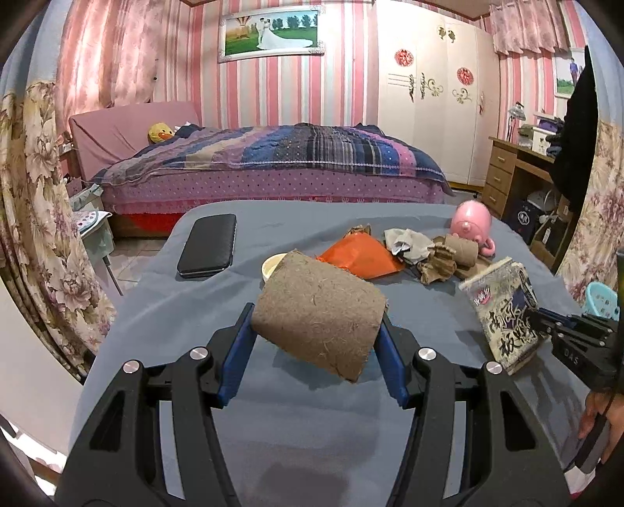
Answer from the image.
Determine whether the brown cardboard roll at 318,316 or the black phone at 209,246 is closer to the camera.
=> brown cardboard roll
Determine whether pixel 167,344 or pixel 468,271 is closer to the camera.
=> pixel 167,344
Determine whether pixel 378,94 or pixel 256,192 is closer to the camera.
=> pixel 256,192
